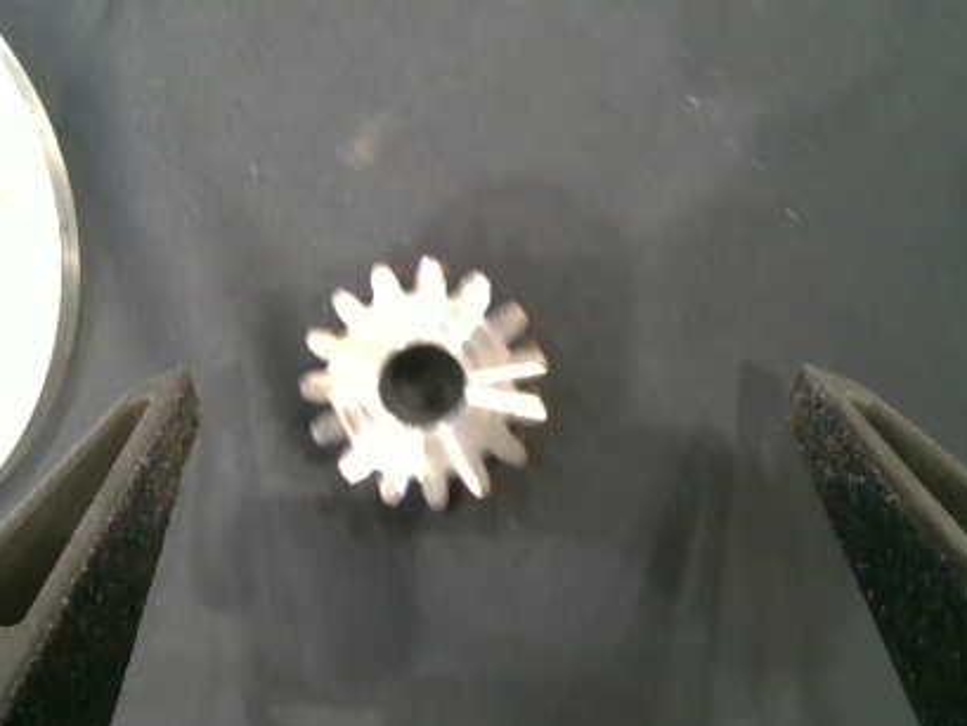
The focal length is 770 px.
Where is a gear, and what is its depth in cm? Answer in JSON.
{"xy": [436, 433], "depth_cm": 13.6}
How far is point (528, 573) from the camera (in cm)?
16.3
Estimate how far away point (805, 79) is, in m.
0.140
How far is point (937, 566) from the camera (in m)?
0.087
